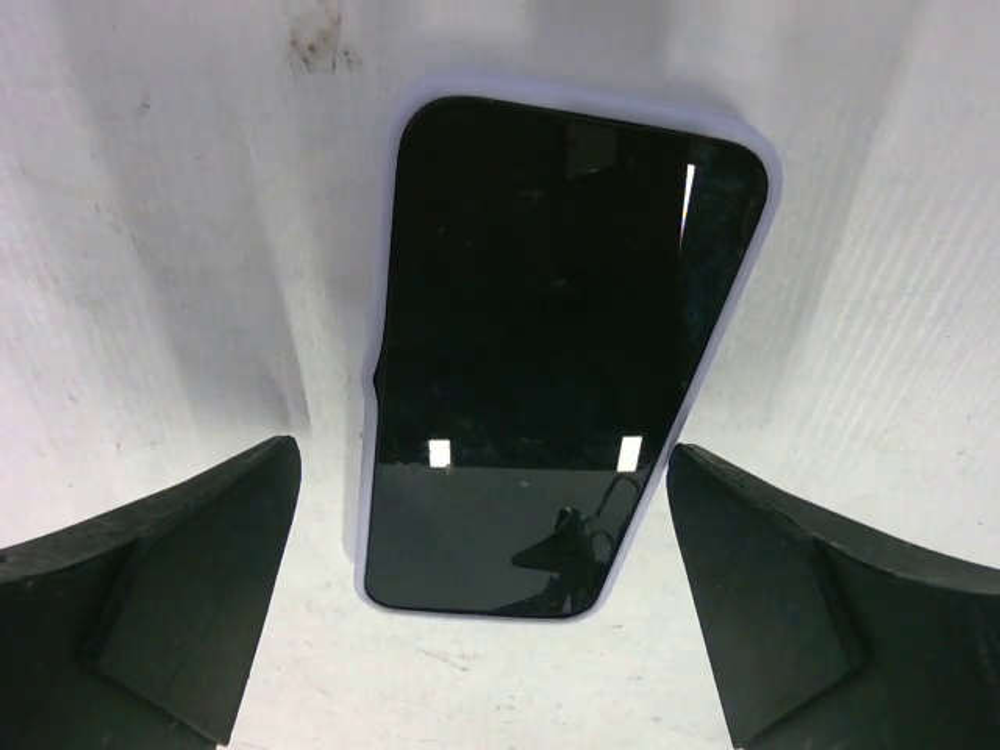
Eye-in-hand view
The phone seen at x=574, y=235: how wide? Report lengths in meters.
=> My estimate is 0.072 m.
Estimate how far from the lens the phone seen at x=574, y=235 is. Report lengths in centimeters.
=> 11.7 cm.
